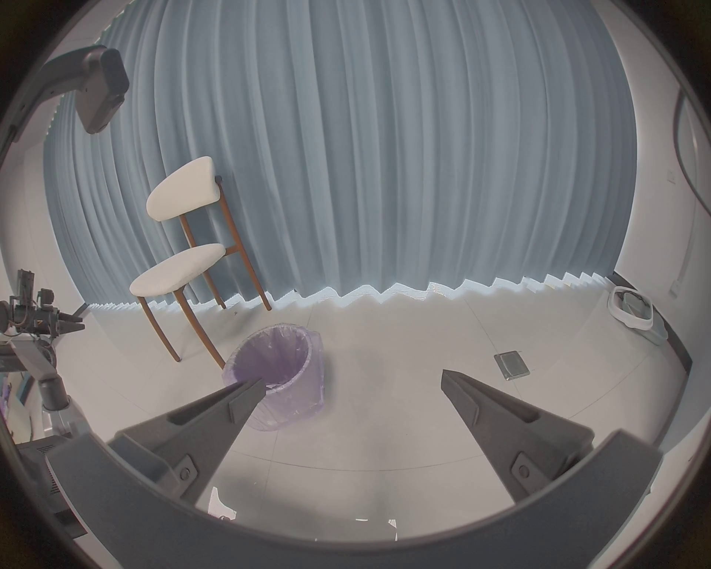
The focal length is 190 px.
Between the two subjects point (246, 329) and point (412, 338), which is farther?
point (246, 329)

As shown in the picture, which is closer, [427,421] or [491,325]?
[427,421]

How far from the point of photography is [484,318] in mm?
787

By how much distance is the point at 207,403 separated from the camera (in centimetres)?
5.2

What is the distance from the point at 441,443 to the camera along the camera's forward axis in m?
0.41

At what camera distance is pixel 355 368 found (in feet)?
2.19

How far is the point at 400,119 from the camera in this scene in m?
0.58

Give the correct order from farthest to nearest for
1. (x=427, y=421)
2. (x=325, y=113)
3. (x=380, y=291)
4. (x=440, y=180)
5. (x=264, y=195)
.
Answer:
(x=380, y=291)
(x=264, y=195)
(x=440, y=180)
(x=325, y=113)
(x=427, y=421)

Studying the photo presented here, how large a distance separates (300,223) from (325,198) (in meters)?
0.18

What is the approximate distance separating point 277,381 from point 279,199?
2.263ft

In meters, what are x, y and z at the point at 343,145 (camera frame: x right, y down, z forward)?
(-0.046, -0.552, 0.664)

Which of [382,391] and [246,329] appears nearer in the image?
[382,391]

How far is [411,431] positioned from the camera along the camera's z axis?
456 millimetres

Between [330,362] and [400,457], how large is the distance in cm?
40.7

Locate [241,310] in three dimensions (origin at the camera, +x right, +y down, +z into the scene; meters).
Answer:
(-0.675, 0.153, 1.038)

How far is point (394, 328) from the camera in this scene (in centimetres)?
81.5

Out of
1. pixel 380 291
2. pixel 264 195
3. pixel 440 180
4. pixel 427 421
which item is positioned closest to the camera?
pixel 427 421

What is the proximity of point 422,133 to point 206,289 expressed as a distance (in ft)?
4.58

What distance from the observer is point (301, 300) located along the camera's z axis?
3.528 feet

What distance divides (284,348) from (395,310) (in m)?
0.56

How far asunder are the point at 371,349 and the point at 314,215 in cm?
64.0

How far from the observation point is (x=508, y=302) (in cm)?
85.1

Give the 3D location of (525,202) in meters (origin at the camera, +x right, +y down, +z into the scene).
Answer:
(0.816, -0.396, 0.691)
